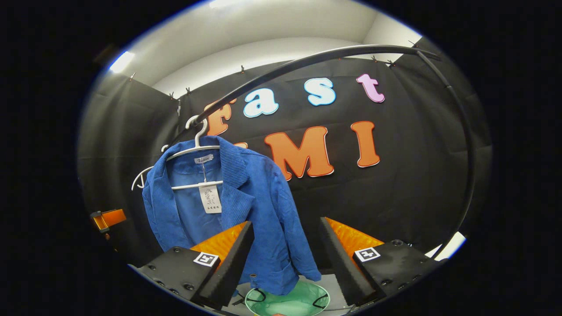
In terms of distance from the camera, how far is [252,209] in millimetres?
293

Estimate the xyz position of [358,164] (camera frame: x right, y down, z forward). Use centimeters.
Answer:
(46.0, 2.0, 75.4)

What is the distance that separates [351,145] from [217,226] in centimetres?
80.3

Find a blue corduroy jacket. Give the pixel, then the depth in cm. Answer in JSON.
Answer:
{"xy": [263, 206], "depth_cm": 29.8}

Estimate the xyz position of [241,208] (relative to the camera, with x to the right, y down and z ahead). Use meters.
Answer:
(-0.084, 0.112, 0.269)

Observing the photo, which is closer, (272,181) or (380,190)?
(272,181)

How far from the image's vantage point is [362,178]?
2.465 ft

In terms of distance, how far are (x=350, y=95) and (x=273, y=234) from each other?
957 mm

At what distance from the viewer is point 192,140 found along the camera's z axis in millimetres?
300

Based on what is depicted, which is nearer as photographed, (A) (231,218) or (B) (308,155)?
(A) (231,218)

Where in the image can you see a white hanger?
[196, 147]

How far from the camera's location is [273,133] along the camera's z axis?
0.828 meters

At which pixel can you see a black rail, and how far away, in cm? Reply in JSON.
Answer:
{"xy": [307, 60], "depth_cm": 14.8}

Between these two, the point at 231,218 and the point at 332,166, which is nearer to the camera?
the point at 231,218

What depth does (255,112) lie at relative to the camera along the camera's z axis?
86.1 cm

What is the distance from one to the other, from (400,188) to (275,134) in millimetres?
955

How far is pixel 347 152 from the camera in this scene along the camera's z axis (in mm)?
764

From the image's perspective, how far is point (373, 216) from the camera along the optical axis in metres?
0.738

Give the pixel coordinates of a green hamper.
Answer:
[287,303]

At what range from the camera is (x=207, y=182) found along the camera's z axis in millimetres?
304

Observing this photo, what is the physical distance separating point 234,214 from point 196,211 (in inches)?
5.27
